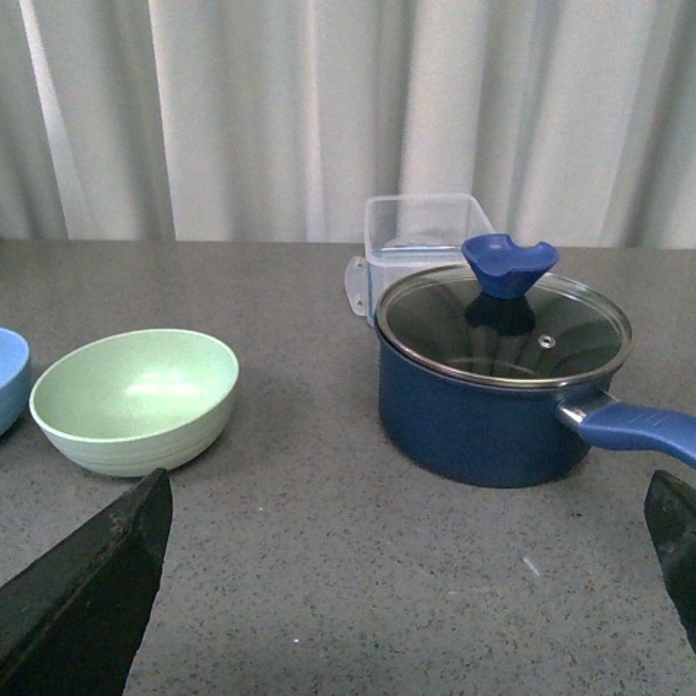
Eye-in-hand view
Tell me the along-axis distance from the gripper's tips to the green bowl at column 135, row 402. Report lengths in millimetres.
282 mm ahead.
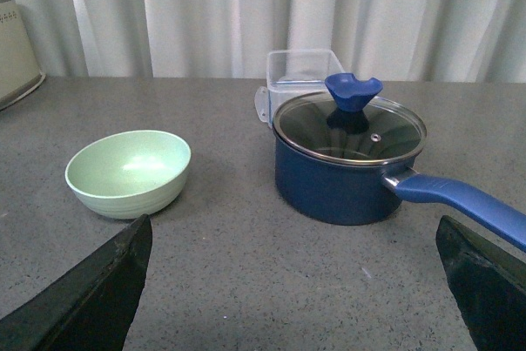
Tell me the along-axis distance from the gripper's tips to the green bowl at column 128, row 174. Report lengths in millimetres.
281 mm ahead.
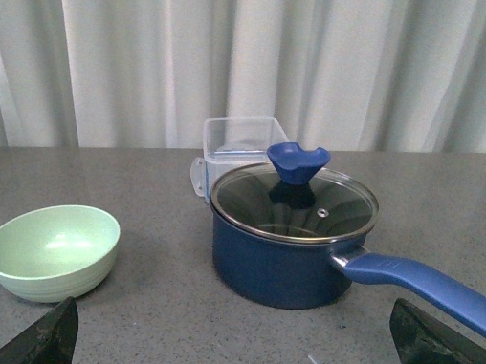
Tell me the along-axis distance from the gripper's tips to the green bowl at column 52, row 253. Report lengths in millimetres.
281 mm ahead.
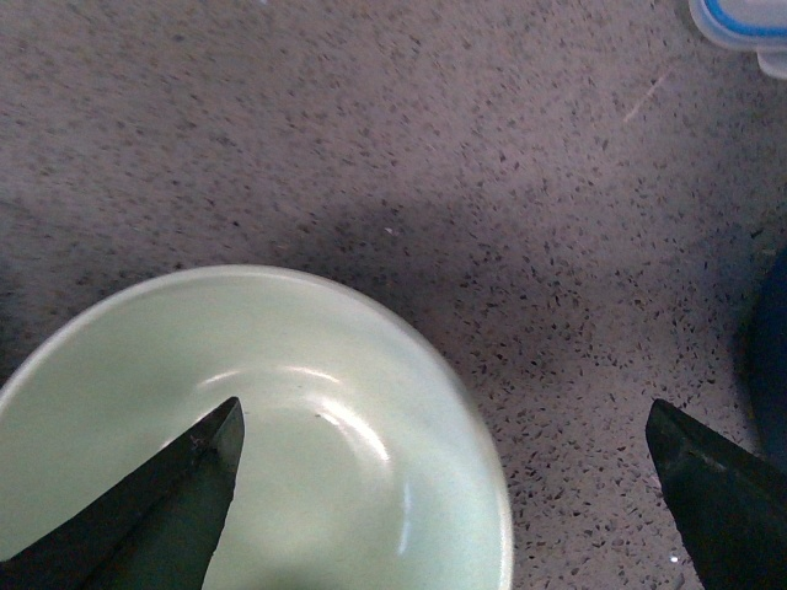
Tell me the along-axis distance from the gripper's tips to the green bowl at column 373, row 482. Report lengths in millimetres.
33 mm ahead.
